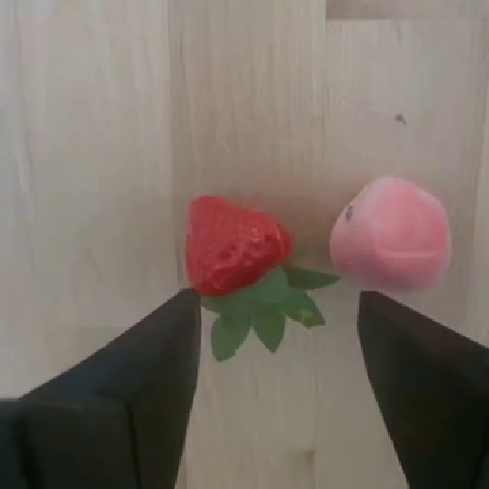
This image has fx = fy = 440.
- required lateral move for the pink fruit at x=391, y=232: Right
- Gripper-view vertical move to the pink fruit at x=391, y=232: Up
